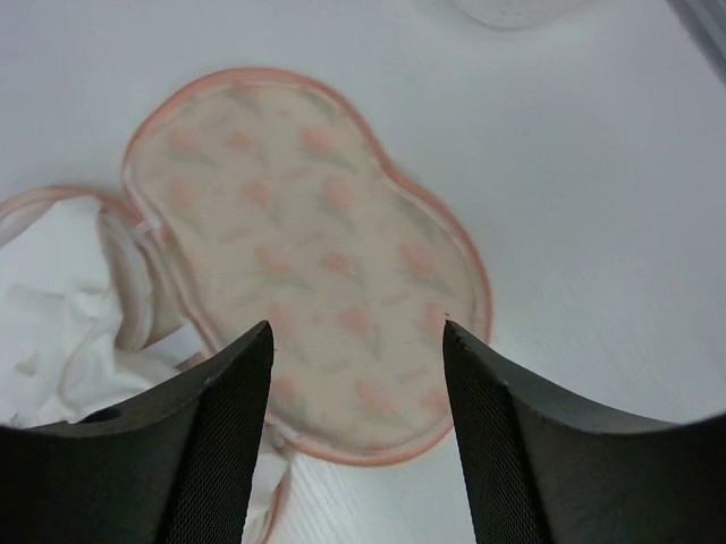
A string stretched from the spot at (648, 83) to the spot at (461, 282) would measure twenty-one centimetres.
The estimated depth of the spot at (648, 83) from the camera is thirty-three centimetres.
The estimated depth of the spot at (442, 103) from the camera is thirty-three centimetres.
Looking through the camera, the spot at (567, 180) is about thirty-two centimetres away.
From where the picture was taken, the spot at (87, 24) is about thirty-six centimetres away.
